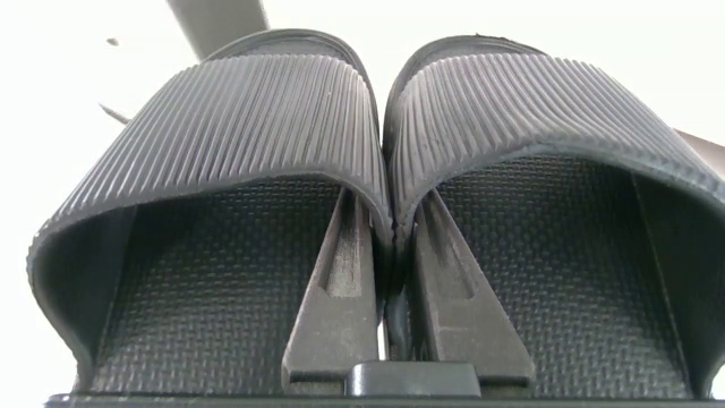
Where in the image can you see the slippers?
(272, 135)

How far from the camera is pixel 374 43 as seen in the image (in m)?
0.298

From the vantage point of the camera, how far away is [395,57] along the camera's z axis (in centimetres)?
29.4
